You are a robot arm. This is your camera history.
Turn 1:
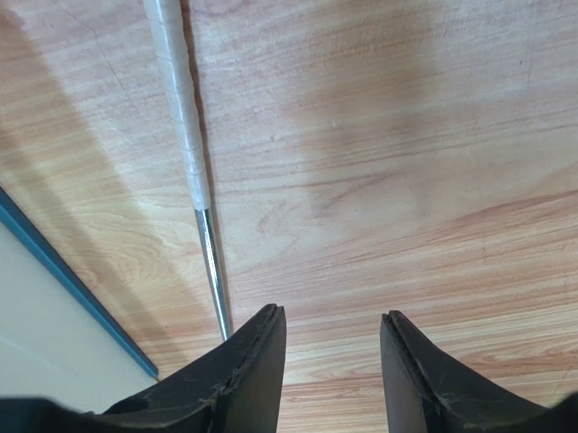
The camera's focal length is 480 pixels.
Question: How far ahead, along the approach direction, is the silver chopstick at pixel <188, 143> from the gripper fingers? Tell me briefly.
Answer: Around 4.4 centimeters forward.

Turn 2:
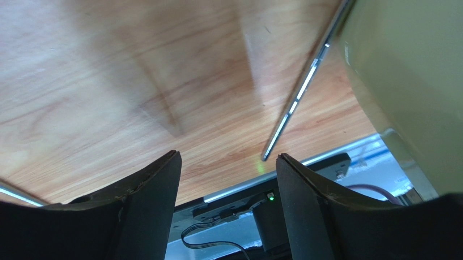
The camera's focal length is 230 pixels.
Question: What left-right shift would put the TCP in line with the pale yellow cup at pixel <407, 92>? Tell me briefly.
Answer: 6.4 centimeters right, more or less.

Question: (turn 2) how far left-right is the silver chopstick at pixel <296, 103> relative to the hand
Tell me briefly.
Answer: Just about 4.6 centimeters right.

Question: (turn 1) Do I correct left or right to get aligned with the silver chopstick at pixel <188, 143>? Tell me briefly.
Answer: From what I can see, left.

